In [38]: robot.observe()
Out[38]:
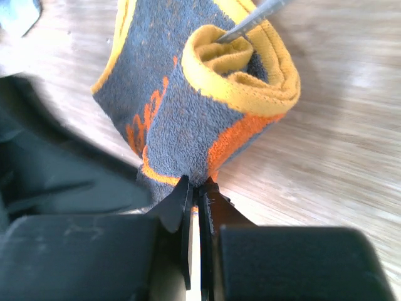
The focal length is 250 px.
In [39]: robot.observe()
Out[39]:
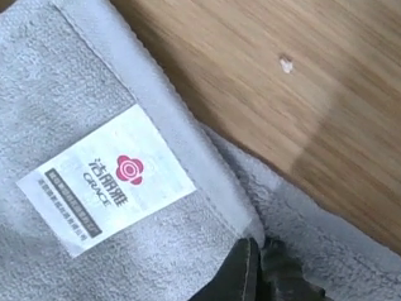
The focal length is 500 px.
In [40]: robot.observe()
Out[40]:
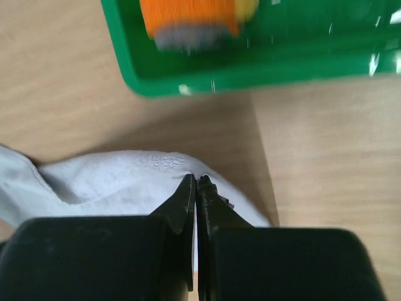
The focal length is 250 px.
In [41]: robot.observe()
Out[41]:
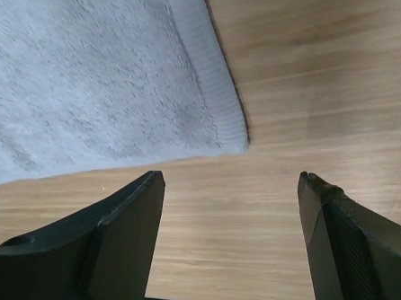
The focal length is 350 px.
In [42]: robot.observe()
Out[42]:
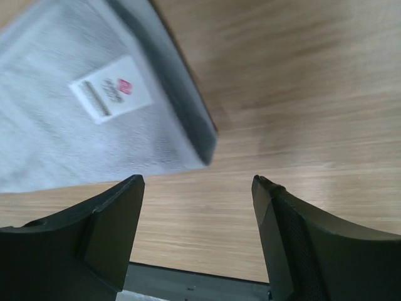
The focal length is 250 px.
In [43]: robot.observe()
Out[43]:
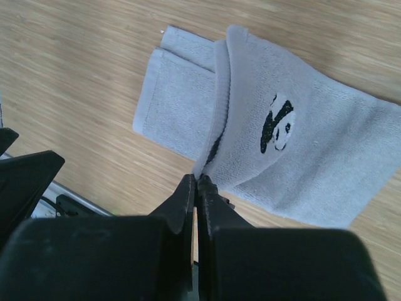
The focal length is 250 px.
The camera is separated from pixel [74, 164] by sixteen inches.
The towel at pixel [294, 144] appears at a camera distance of ten inches.
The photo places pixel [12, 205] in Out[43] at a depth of six inches.
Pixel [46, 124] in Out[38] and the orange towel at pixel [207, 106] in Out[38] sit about five inches from each other.
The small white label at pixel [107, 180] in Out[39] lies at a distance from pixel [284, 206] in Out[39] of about two inches.
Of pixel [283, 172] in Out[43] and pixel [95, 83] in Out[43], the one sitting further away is pixel [95, 83] in Out[43].
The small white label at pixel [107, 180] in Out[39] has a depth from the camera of six inches.
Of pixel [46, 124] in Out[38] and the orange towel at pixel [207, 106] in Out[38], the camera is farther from pixel [46, 124] in Out[38].
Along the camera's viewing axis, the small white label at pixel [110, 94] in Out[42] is seven inches out.
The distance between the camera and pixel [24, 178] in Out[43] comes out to six inches.
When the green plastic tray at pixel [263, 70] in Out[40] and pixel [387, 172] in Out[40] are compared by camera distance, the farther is pixel [387, 172] in Out[40].
